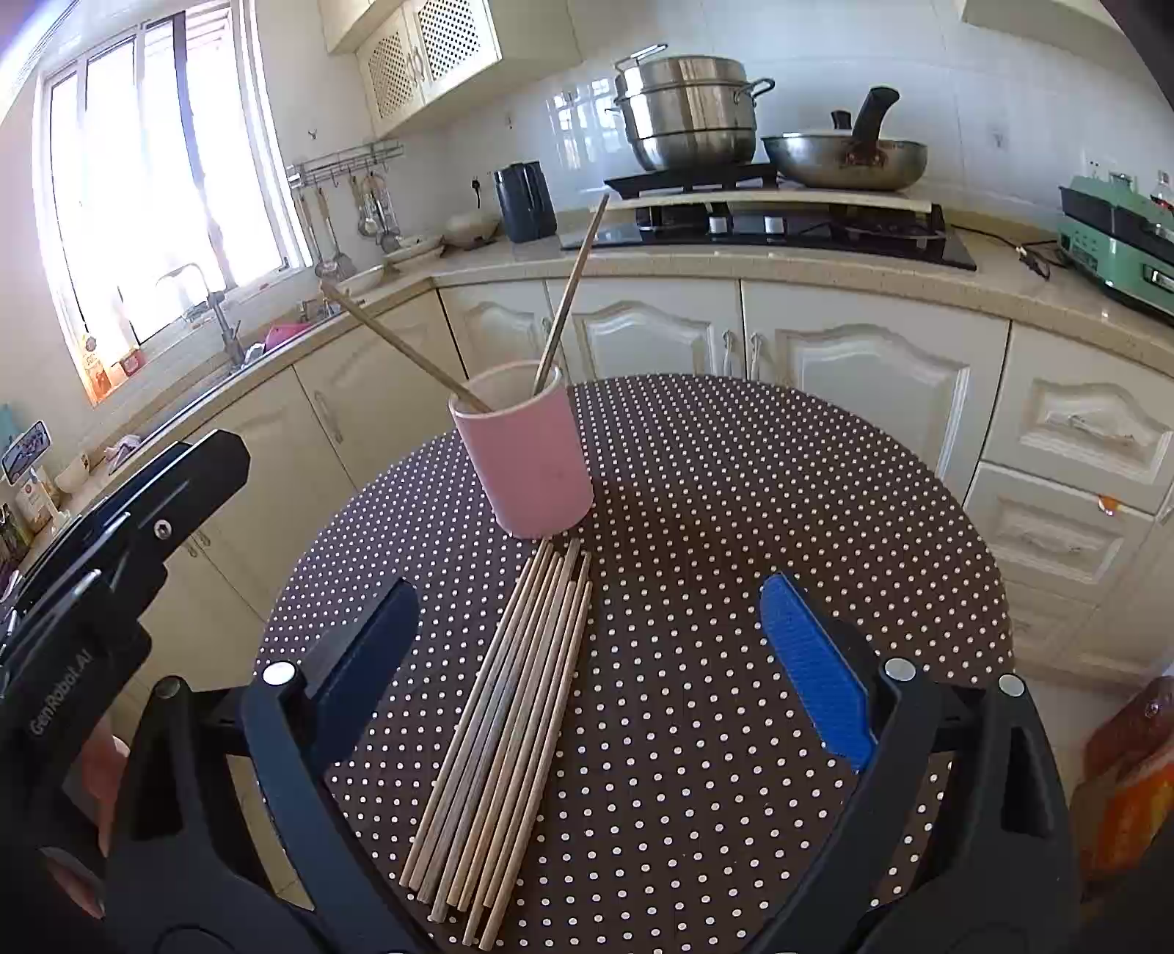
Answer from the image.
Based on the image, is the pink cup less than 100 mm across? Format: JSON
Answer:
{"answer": true}
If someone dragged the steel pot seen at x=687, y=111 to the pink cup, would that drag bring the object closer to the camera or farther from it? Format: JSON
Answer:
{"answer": "closer"}
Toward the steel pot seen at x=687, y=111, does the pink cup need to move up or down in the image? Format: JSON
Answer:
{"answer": "up"}
